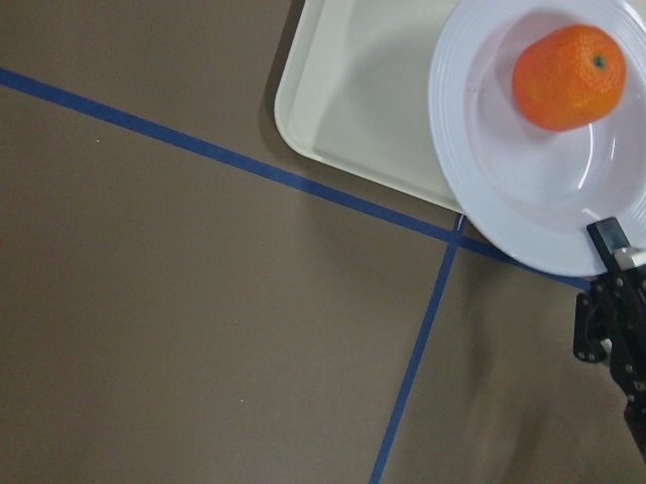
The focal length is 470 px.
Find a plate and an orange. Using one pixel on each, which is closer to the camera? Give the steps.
Plate: at (530, 186), depth ≈ 34.5 cm
Orange: at (568, 81), depth ≈ 30.6 cm
Depths: 30.6 < 34.5
Answer: orange
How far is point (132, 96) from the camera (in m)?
0.318
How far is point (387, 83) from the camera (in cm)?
37.1
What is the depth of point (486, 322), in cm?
42.7
